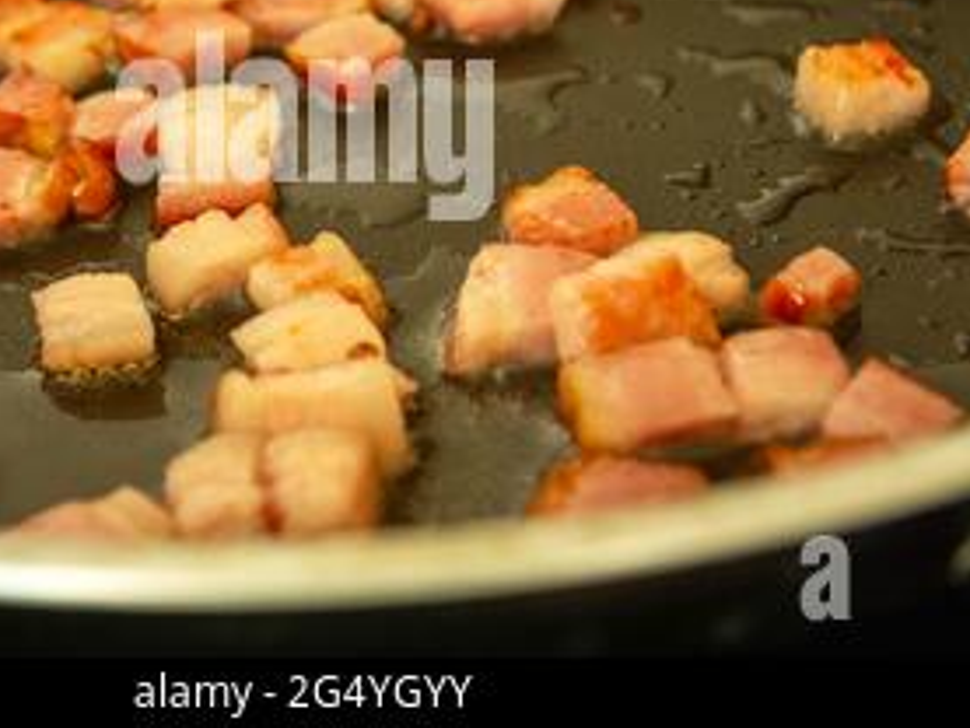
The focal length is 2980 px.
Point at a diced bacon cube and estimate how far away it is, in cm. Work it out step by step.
Position in the image: (320, 407)
Endpoints: (215, 393), (400, 414)
Apparent size = √((400 - 215)² + (414 - 393)²) = 186 px
Physical size ≈ 1.9 cm
Distance from the camera = focal length × physical size / apparent size = 2980 × 1.9 / 186 = 30.4 cm
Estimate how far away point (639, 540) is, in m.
0.241
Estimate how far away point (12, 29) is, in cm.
36.8
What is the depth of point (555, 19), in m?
0.371
